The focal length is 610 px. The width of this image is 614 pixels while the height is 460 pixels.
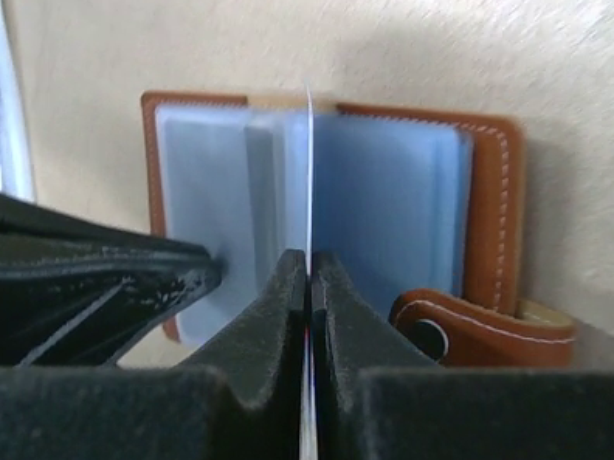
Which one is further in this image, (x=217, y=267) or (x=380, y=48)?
(x=217, y=267)

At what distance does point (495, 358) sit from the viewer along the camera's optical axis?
127 mm

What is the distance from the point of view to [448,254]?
14.1 cm

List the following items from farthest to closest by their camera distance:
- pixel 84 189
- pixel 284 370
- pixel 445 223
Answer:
1. pixel 84 189
2. pixel 445 223
3. pixel 284 370

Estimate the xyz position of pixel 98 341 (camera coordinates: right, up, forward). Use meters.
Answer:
(-0.068, -0.036, 0.201)

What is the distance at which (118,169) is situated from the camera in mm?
273

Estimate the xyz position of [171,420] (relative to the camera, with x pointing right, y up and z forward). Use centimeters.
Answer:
(-0.7, -1.0, 3.3)

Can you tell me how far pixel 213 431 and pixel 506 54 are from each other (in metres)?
0.127

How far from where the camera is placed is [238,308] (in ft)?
0.706

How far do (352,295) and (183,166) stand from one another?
124 mm

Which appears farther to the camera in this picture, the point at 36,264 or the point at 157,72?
the point at 157,72

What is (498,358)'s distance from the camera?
0.127 m

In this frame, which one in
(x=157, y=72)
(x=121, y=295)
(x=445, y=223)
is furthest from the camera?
(x=157, y=72)

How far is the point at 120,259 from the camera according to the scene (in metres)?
0.187

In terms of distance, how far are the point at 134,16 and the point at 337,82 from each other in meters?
0.112

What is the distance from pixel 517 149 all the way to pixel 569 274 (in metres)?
0.032

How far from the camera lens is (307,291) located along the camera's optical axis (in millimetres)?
116

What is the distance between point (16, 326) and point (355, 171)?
110mm

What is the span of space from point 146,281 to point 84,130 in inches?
4.89

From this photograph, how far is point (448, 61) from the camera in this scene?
15.0cm

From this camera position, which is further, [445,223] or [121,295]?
[121,295]

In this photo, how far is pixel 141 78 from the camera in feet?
0.809

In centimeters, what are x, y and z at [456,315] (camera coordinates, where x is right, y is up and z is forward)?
(3.2, -1.8, 13.1)
